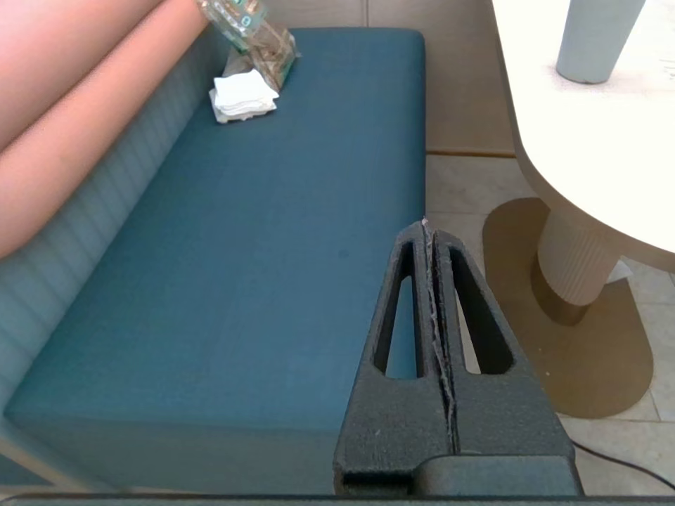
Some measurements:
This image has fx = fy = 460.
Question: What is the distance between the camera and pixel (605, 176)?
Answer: about 361 millimetres

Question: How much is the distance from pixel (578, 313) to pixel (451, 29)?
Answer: about 893 millimetres

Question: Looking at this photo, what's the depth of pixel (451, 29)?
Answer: about 1333 millimetres

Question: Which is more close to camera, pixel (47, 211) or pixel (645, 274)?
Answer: pixel (47, 211)

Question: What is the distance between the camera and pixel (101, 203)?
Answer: about 726 millimetres

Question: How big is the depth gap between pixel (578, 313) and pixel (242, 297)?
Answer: about 367 millimetres

